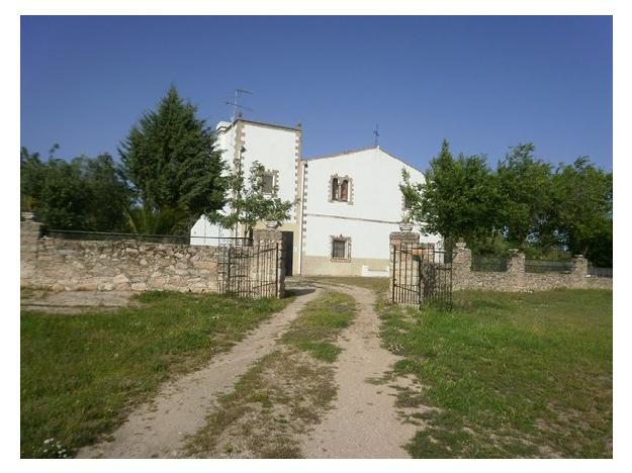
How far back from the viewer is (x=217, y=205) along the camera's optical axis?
19.8m

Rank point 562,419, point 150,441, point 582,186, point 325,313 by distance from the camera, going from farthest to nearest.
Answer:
point 582,186, point 325,313, point 562,419, point 150,441

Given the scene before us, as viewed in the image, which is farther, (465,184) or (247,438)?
(465,184)

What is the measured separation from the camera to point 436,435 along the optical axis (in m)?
3.91

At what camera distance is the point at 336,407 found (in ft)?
14.8

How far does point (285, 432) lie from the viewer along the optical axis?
389 cm

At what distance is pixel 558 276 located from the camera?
72.5 ft

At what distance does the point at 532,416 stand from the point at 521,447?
0.83 m

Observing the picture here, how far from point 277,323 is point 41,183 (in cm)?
1280

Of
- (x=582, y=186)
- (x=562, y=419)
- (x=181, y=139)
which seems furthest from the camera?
(x=582, y=186)

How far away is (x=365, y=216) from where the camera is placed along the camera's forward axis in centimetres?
2508

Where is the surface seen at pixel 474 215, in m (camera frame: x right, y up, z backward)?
(7.98, 1.04, -19.92)

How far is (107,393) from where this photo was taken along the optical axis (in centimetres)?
458

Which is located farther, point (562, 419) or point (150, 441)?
point (562, 419)

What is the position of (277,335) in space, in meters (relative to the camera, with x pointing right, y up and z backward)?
(-0.75, -1.93, -7.74)

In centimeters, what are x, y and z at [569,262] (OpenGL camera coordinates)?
(1462, -149, -2283)

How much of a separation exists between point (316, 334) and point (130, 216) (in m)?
9.04

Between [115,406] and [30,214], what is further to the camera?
[30,214]

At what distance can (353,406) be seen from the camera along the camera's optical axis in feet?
14.9

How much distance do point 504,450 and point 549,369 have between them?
118 inches

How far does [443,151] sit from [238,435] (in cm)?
2012

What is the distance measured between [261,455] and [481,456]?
200 centimetres

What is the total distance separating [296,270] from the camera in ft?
75.9
